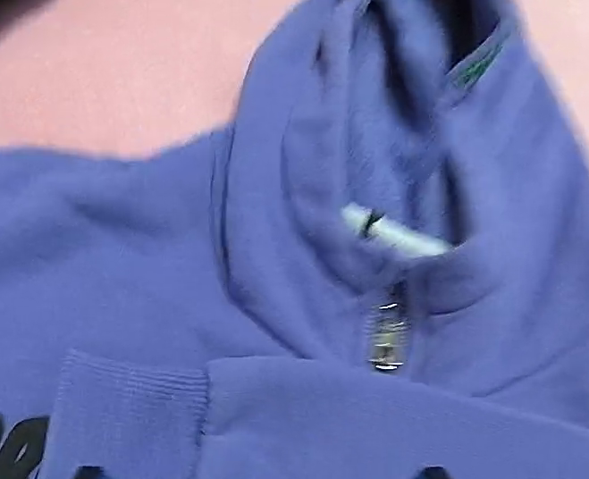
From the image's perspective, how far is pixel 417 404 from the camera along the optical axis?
0.540 ft

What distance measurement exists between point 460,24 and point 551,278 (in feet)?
0.462

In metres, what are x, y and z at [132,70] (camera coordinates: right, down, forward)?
(-0.080, -0.089, 0.266)

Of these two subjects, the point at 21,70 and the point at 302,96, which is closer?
the point at 302,96

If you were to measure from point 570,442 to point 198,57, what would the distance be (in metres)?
0.249

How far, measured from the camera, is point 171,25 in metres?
0.294

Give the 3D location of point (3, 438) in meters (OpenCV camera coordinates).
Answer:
(-0.086, 0.056, 0.139)

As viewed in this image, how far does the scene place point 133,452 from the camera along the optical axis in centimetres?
14.4

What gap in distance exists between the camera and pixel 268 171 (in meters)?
0.201

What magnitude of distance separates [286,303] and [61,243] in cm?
8.2

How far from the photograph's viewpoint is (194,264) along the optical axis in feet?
0.615

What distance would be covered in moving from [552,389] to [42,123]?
245 mm

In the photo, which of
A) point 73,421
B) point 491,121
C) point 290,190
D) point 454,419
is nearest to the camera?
point 73,421

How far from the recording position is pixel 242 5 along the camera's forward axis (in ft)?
1.044

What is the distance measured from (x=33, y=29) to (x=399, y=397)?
0.896 ft

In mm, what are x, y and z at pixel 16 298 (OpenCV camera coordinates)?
(-93, 17, 167)

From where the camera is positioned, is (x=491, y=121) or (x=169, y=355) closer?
(x=169, y=355)

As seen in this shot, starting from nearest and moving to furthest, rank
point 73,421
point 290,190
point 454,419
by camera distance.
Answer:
point 73,421, point 454,419, point 290,190

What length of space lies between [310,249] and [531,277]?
8.9cm

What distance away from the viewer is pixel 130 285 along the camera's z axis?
0.179m

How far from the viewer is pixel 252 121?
21.1 centimetres

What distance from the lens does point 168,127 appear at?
9.67 inches

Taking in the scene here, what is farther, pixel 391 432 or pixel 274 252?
pixel 274 252
